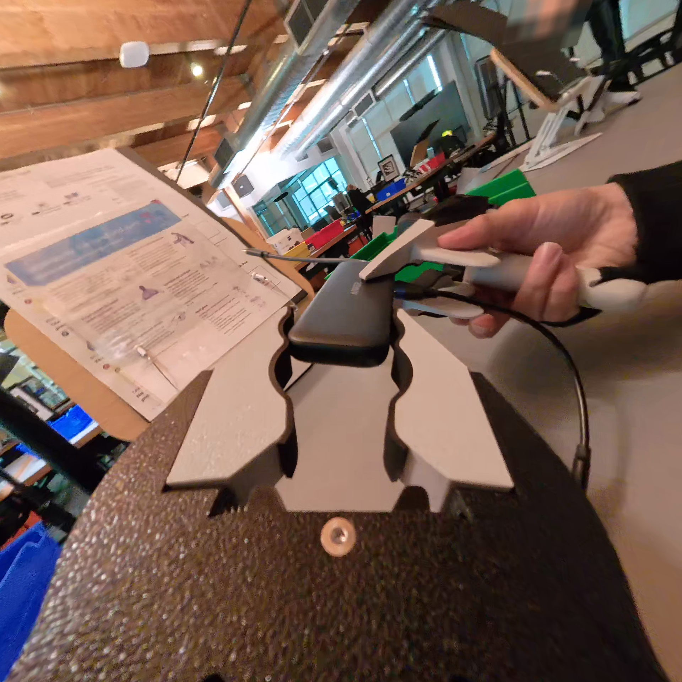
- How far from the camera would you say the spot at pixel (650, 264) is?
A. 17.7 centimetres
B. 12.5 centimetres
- A.
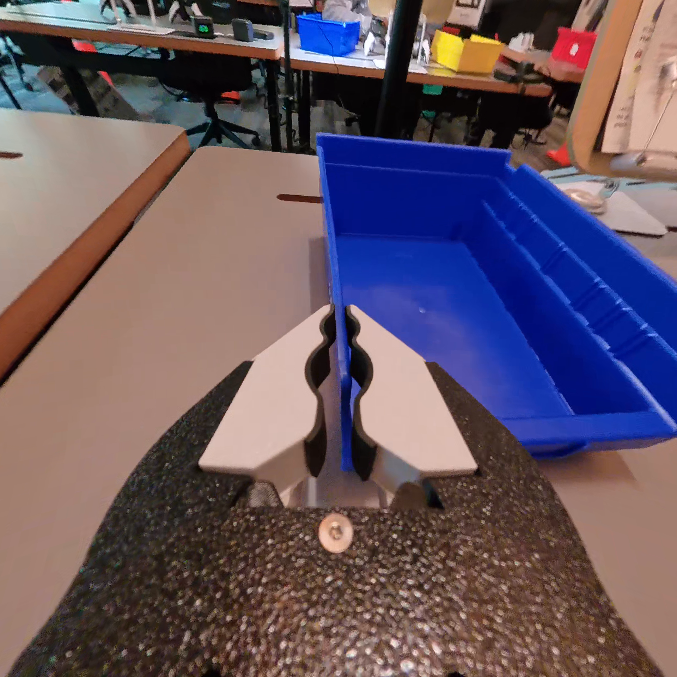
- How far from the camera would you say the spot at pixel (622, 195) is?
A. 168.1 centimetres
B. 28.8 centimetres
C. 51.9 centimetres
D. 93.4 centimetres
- C.
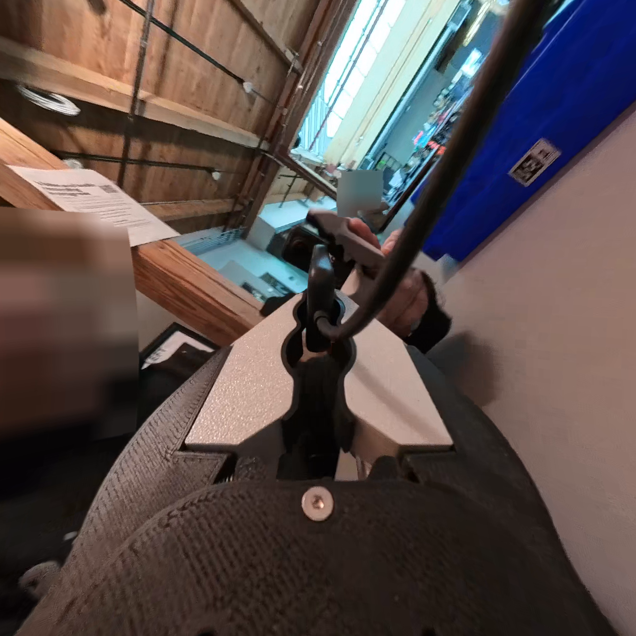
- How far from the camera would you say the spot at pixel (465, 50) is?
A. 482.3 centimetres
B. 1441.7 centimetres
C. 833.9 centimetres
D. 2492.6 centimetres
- A.
